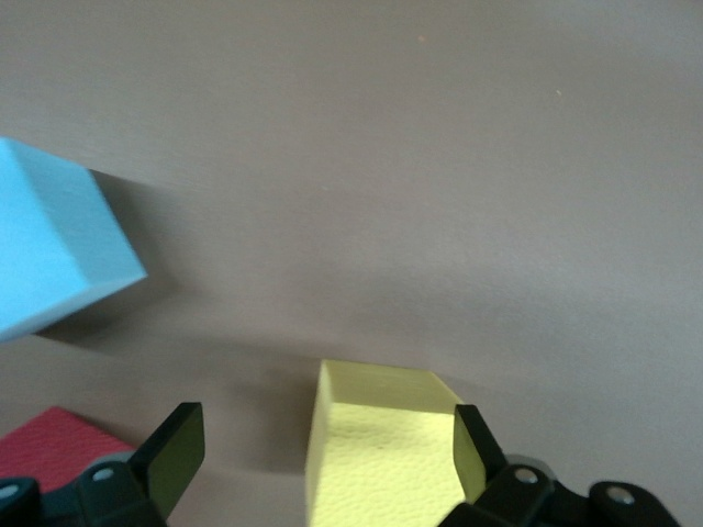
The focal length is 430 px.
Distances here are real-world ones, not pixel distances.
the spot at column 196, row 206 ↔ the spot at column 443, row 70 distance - 5.7 in
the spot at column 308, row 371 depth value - 8.7 in
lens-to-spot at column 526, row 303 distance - 9.2 in
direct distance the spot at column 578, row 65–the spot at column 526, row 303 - 5.3 in
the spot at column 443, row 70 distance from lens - 8.7 in
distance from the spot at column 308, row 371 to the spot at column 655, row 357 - 8.0 in
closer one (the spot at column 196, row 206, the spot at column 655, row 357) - The spot at column 196, row 206
